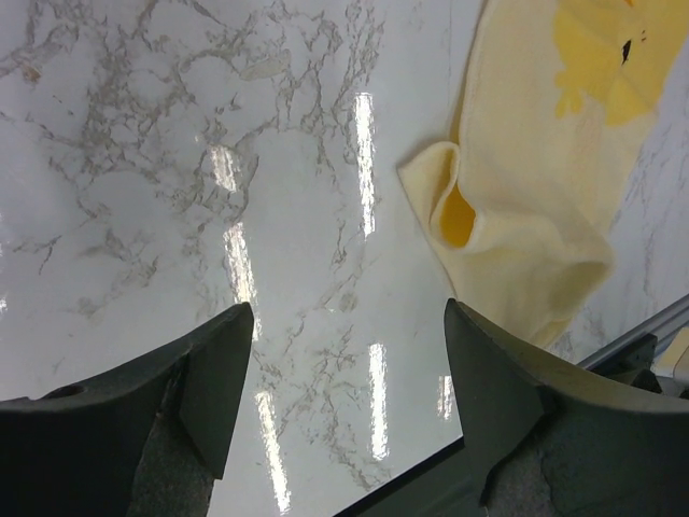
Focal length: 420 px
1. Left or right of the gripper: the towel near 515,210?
Right.
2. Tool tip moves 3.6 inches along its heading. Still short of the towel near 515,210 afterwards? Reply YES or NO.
YES.
